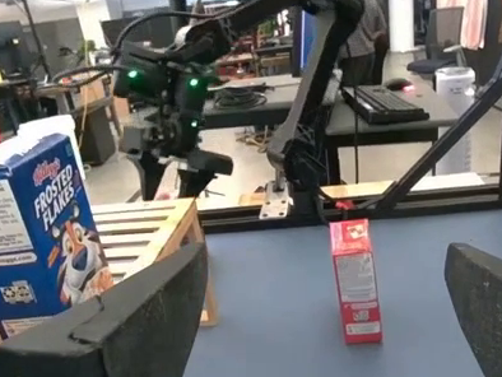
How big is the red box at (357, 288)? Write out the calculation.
Actual span ~ 13.3 cm
Endpoints: (347, 220), (365, 341)
Apparent span = sqrt((365 - 347)**2 + (341 - 220)**2) = 122 px
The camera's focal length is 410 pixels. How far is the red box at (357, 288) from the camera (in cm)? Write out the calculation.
Depth = focal length * actual span / apparent span = 410 * 13.3 / 122 = 44.7 cm
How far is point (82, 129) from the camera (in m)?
4.06
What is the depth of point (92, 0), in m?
4.74
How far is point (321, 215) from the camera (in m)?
0.72
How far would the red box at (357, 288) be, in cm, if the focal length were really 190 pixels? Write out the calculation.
Depth = focal length * actual span / apparent span = 190 * 13.3 / 122 = 20.7 cm
